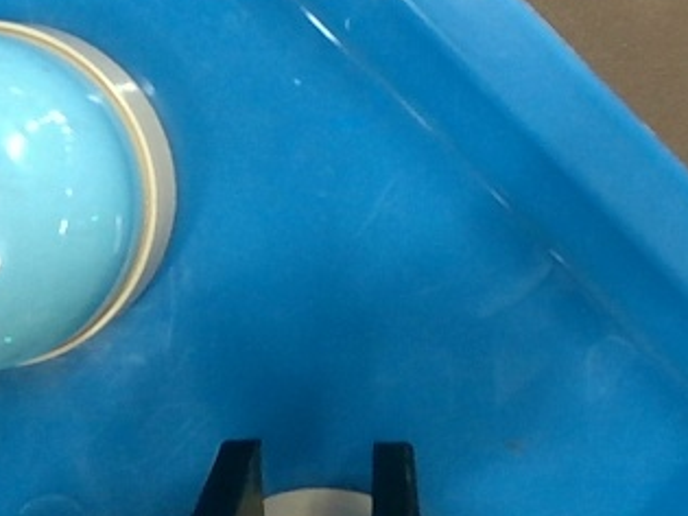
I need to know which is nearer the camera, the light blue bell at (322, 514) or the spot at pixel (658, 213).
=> Going with the spot at pixel (658, 213).
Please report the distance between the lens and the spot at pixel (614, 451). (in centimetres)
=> 17.6 cm, roughly.
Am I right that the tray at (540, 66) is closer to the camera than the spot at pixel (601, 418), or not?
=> yes
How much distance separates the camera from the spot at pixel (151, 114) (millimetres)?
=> 162 mm or so.
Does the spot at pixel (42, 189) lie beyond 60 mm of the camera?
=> yes
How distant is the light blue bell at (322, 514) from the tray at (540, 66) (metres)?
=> The distance is about 0.093 m.
